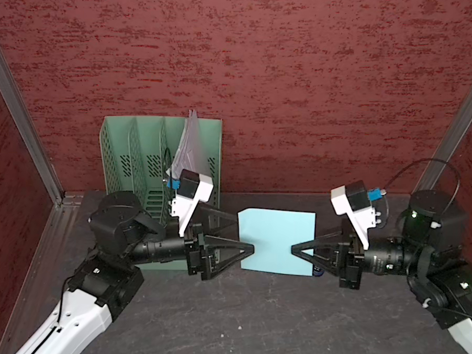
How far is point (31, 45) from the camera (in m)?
0.897
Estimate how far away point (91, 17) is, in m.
0.849
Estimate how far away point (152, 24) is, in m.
0.857
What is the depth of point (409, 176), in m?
1.219
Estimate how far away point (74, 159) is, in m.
1.171
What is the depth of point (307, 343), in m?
0.923
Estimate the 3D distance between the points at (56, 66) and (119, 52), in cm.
16.8
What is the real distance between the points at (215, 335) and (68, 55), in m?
0.771
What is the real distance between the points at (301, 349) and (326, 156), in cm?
58.0
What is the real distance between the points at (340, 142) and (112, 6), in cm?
69.2
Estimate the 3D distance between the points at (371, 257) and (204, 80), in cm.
65.3
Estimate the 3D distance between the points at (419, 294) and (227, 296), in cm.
56.4
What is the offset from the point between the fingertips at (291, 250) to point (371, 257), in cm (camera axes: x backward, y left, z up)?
5.2, -10.4, -0.8
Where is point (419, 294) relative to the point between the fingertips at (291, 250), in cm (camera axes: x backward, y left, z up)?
9.4, -15.2, -5.3
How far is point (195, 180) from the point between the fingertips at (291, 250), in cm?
18.9
